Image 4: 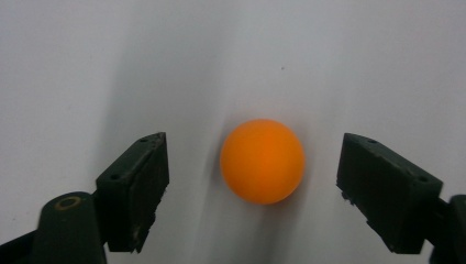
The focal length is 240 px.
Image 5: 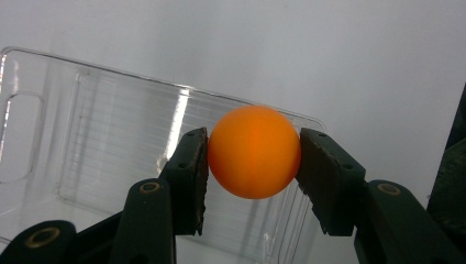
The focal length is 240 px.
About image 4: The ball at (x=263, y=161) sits 4 inches from the camera.
